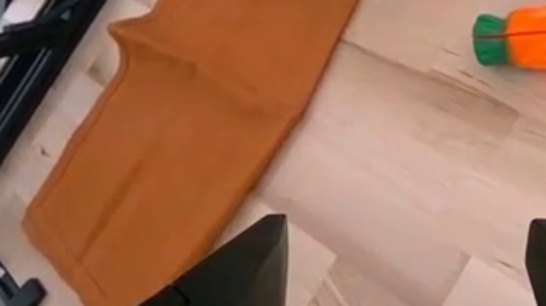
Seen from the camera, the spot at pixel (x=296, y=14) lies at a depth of 46 cm.
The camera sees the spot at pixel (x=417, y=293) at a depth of 33 cm.
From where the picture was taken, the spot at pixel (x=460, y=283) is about 32 cm away.
